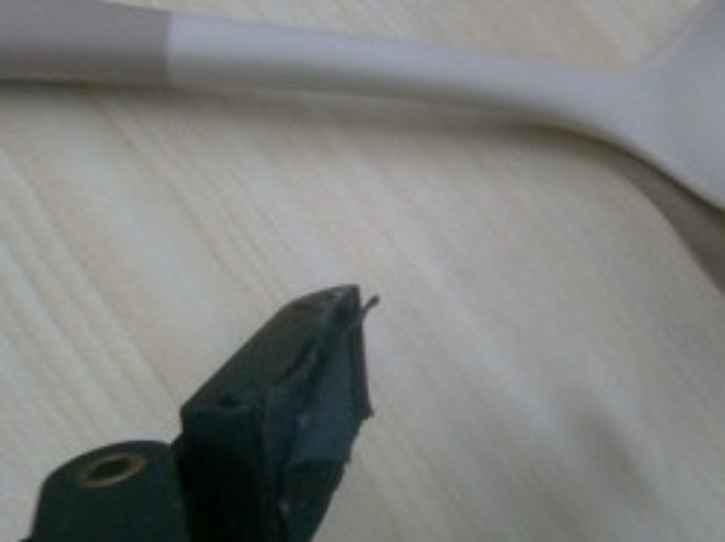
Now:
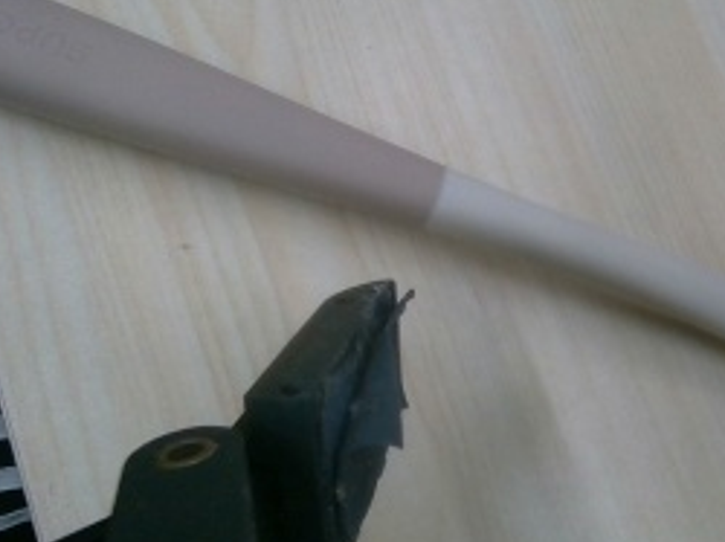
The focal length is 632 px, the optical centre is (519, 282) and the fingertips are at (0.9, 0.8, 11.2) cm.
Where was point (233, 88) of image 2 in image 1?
out of view
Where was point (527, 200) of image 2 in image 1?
[279, 25]
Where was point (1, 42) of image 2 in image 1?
out of view
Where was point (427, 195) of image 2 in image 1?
[157, 44]
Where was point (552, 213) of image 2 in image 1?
[313, 32]
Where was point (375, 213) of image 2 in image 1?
[115, 81]
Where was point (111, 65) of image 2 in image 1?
out of view
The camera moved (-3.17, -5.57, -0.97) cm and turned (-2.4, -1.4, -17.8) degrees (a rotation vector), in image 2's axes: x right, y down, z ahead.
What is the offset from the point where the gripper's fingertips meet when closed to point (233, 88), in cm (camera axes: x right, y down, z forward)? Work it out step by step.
Match in image 1: out of view, so can't triangulate
Depth ≈ 13.4 cm
Right of the camera = (x - centre x) * depth / focal length = (233 - 519) * 13.4 / 632 = -6.1 cm
Down from the camera = (y - centre y) * depth / focal length = (88 - 282) * 13.4 / 632 = -4.1 cm
From the fingertips = (right, down, depth) - fingertips = (-6.1, -4.1, 13.4) - (0.9, 0.8, 11.2) = (-7.0, -4.9, 2.2) cm
Is that point where the fingertips would close? no
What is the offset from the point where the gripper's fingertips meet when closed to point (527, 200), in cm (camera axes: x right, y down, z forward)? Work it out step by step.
Match in image 1: (279, 25)
Lens distortion: small
Corrected for the turn = (279, 25) rotated by (2.4, 1.4, 17.8) degrees = (387, -64)
Parallax in y = -64 - 200 = -264 px
Pixels from centre = -64 - 282 = -346 px
Depth = (focal length * move down - pixels from centre * move ahead) / parallax = (632 * (-5.57) - (-346) * (-0.97)) / (-264) = (-3520.24 - 335.62) / (-264) = -3855.86 / (-264) = 14.6 cm
Right of the camera = (x - centre x) * depth / focal length = (527 - 519) * 14.6 / 632 = 0.2 cm
Down from the camera = (y - centre y) * depth / focal length = (200 - 282) * 14.6 / 632 = -1.9 cm
From the fingertips = (right, down, depth) - fingertips = (0.2, -1.9, 14.6) - (0.9, 0.8, 11.2) = (-0.7, -2.7, 3.4) cm
Is that point where the fingertips would close? no
